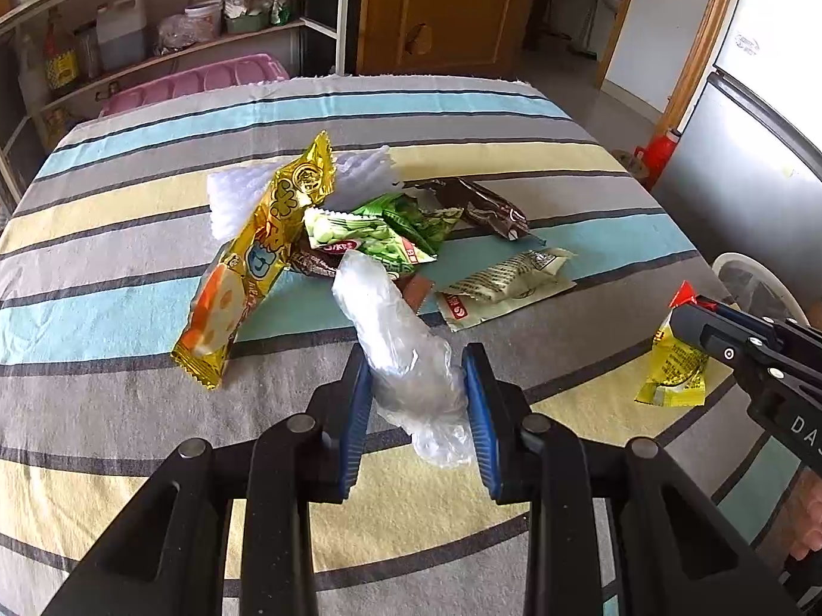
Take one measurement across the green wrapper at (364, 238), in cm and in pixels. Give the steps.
Physical size ≈ 6.1 cm
Endpoints: (304, 217), (427, 261)
Size in the image = √((427 − 304)² + (261 − 217)²) = 131 px
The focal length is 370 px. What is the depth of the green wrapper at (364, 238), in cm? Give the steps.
Depth = focal length × physical size ÷ size in the image = 370 × 6.1 ÷ 131 = 17.2 cm
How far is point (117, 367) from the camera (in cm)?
12.6
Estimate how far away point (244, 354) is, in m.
0.147
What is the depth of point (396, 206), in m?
0.166
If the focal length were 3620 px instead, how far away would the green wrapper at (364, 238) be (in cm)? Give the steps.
Depth = focal length × physical size ÷ size in the image = 3620 × 6.1 ÷ 131 = 168.6 cm
